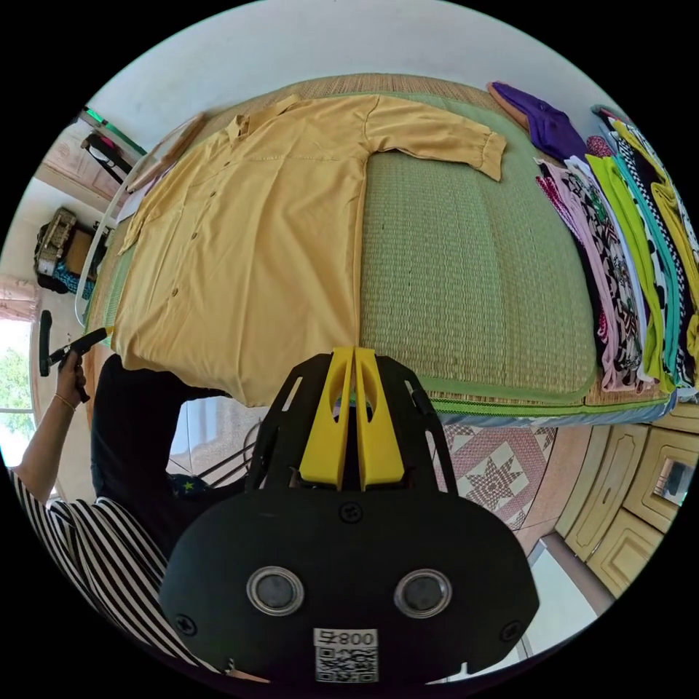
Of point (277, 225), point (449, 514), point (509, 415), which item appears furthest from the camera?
point (277, 225)

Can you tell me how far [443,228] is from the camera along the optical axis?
20.8 cm

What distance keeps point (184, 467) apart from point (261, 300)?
5.520 feet

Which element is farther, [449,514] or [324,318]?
[324,318]

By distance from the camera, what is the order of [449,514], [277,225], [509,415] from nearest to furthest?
1. [449,514]
2. [509,415]
3. [277,225]

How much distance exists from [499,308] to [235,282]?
32.3 centimetres

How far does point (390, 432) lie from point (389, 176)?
320 millimetres

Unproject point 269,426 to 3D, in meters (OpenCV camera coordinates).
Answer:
(-0.032, 0.028, 0.073)

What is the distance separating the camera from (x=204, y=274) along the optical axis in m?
0.248

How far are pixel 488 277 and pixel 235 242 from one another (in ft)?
1.115

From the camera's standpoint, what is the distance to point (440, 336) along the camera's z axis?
0.647 feet

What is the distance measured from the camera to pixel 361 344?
209mm

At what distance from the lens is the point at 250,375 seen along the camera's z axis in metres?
0.226

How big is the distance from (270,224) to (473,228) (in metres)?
0.267

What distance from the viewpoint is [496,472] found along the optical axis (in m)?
0.631

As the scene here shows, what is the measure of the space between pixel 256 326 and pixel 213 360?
0.261 ft

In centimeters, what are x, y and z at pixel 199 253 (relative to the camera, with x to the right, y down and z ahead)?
(-25.2, -16.6, 25.6)

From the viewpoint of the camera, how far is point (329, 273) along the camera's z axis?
216 millimetres

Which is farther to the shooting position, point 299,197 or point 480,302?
point 299,197

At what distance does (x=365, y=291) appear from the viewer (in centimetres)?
21.4

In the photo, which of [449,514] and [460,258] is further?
[460,258]

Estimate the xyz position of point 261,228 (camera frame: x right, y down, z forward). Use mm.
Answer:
(-125, -175, 235)

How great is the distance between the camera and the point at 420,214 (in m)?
0.212
